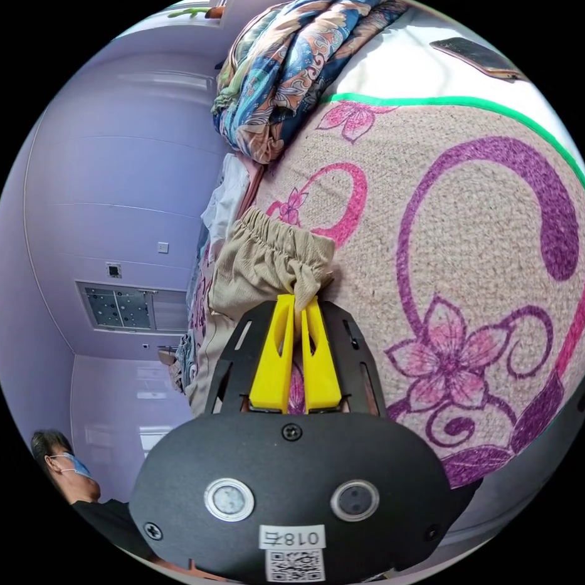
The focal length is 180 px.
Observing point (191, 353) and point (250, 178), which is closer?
point (250, 178)

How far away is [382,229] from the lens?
11.6cm

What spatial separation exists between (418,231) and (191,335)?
1.251 meters

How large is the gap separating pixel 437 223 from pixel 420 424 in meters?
0.128

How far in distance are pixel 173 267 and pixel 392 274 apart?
6.240 feet

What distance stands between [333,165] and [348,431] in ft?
0.756

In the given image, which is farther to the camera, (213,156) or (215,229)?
(213,156)

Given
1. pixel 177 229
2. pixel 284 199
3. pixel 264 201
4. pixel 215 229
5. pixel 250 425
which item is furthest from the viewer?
pixel 177 229

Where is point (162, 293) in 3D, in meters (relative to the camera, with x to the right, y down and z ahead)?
(-1.460, 0.006, 1.673)

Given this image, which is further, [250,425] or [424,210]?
[424,210]

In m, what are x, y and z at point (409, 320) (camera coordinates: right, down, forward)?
(0.071, 0.017, 0.092)

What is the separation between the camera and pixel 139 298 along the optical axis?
156.8 centimetres

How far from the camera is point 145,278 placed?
145.5 centimetres

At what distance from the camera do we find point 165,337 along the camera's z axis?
82.68 inches

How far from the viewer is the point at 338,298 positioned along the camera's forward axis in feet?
0.484

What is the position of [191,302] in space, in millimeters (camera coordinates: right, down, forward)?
(-822, 78, 1307)

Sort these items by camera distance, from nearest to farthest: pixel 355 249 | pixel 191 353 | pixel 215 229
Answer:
pixel 355 249, pixel 215 229, pixel 191 353

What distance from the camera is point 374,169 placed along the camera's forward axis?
124mm

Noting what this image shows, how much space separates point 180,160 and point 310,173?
137.2cm

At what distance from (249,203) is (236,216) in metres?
0.046

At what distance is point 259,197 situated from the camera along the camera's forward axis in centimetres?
35.0

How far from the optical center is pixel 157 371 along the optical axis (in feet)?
7.527

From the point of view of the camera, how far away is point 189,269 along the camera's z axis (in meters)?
1.611
